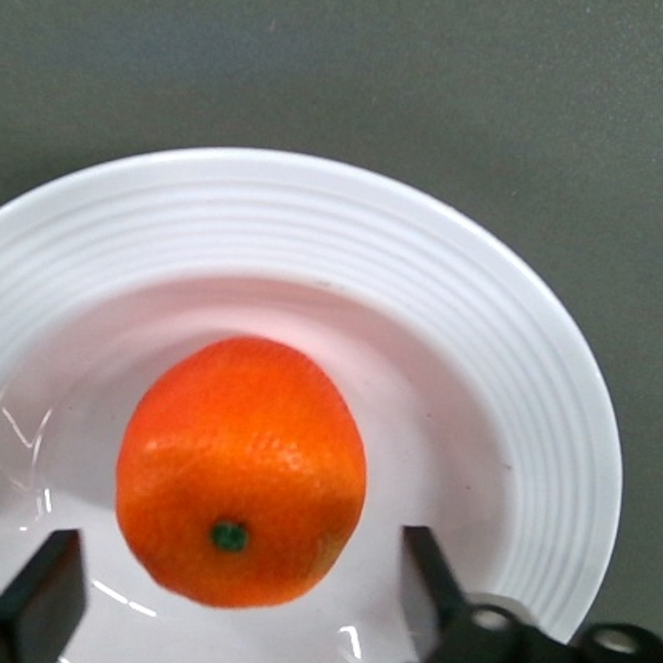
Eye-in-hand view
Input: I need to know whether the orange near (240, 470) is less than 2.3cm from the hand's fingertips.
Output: no
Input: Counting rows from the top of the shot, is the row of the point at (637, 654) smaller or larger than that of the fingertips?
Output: larger
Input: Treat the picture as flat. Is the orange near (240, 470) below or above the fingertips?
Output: above
